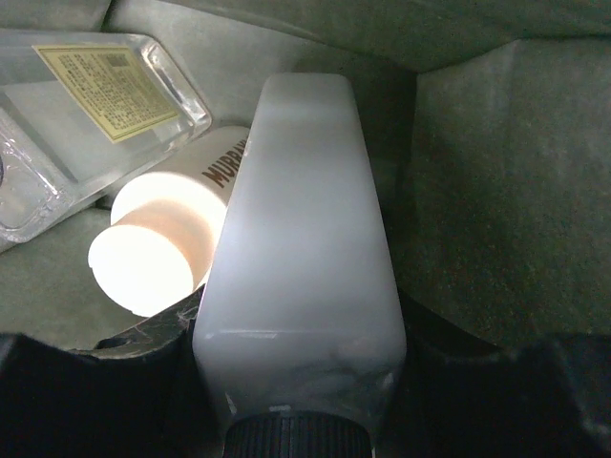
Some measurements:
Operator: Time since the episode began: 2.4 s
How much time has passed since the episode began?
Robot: 2.4 seconds have passed since the episode began.
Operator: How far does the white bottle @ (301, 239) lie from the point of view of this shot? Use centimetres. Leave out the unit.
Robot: 9.2
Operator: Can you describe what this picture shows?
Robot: A dark gripper is around a long, pale grey object above a dull grey-green surface, with a clear labelled container and a white bottle lying to the left.
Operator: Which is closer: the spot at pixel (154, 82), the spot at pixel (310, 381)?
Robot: spot at pixel (310, 381)
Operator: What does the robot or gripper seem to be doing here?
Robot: It seems to be picking up or putting down a pale, smooth object among other containers.
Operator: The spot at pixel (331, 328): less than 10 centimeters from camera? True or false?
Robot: True.
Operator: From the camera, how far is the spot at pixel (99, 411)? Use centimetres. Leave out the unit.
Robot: 4.9
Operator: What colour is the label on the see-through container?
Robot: Yellow
